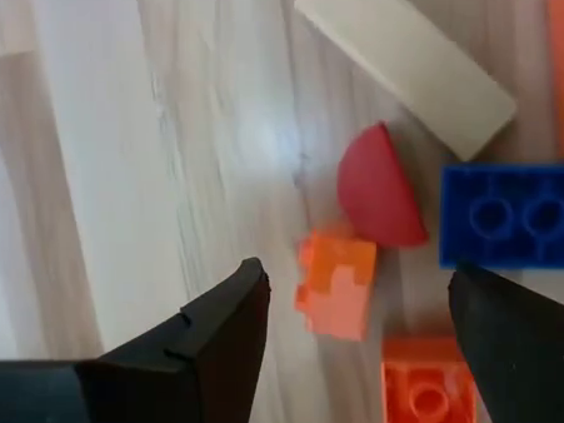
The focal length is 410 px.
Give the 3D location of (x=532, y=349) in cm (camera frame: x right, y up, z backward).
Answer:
(4.3, -2.4, -6.6)

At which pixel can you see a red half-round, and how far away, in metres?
(378, 188), 0.114 metres

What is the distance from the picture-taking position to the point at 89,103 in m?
0.165

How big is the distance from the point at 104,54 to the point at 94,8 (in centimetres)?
1.7

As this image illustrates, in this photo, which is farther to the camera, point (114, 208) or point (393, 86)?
point (114, 208)

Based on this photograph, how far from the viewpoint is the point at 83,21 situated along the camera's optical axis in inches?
6.28

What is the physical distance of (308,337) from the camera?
0.161 meters

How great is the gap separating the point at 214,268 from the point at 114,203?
0.159 ft

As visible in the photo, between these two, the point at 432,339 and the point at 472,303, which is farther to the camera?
the point at 432,339

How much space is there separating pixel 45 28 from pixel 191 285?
0.115 meters

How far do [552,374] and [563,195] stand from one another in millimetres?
72

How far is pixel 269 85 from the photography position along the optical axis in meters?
0.148

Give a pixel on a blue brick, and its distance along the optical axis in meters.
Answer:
(525, 215), 0.114 meters

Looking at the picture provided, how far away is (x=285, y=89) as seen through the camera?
146 millimetres

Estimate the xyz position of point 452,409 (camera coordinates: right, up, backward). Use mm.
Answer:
(57, -67, -131)

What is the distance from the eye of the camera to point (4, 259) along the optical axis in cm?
18.7

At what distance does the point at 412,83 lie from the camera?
122mm

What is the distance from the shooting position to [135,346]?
0.065 m

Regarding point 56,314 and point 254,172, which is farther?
point 56,314

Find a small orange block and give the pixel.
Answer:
(335, 292)
